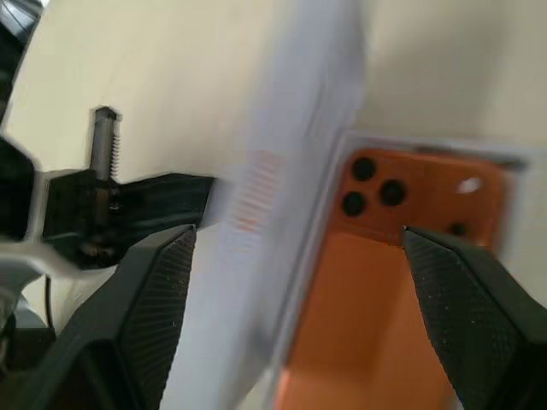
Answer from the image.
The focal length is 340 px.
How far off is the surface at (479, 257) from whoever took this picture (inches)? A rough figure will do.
3 inches
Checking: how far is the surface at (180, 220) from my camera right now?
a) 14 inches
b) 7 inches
b
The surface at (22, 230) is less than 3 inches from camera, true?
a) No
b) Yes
a
